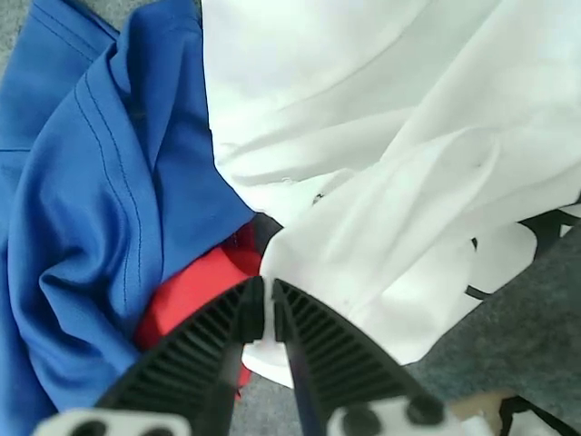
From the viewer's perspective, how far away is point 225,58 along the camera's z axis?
0.18 meters

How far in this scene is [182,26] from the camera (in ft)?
0.62

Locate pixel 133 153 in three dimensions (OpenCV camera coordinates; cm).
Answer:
(-6.7, -2.9, 17.9)

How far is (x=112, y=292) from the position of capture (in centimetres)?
19.3

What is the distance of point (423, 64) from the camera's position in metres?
0.18

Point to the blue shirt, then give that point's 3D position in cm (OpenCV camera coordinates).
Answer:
(91, 183), at (-8.7, -1.6, 18.2)

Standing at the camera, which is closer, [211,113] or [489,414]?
[211,113]

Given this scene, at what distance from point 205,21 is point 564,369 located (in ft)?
0.81

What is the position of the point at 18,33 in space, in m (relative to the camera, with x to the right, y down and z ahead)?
(-0.148, -0.102, 0.223)

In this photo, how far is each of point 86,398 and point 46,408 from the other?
21mm

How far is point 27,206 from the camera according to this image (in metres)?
0.18

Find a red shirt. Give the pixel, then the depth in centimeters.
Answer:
(186, 292), 19.3 centimeters

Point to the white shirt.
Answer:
(381,136)

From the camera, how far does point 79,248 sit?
0.20 metres

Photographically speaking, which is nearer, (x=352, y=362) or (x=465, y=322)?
(x=352, y=362)

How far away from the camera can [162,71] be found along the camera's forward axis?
0.604 ft

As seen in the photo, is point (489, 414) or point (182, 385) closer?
point (182, 385)

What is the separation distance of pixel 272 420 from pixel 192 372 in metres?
0.17

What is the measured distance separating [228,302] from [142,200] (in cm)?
9.0

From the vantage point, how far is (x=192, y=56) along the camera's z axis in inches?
7.52
